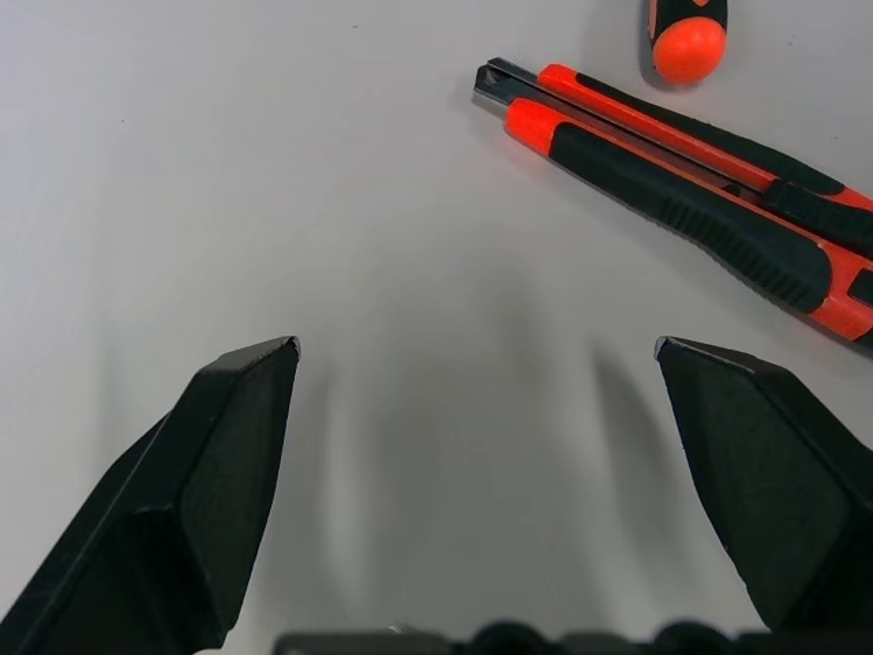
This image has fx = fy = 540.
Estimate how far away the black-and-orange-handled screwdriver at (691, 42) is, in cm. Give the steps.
True size ≈ 2.1 cm
Endpoints: (651, 42), (726, 42)
Size in pixels = 726 - 651 = 75 px
Depth = focal length × true size / size in pixels = 540 × 2.1 / 75 = 15.1 cm
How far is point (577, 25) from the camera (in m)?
0.176
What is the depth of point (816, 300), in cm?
12.9
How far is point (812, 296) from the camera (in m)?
0.129
